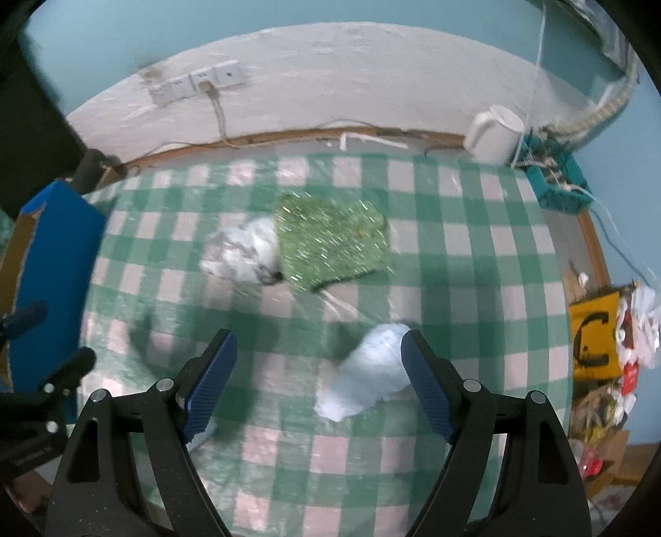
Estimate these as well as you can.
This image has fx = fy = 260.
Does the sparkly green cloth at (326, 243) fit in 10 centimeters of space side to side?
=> Yes
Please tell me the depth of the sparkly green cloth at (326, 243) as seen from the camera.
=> ~21.7 centimeters
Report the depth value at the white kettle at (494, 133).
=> ~51.4 centimeters
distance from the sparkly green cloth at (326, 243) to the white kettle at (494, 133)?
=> ~66.8 centimeters
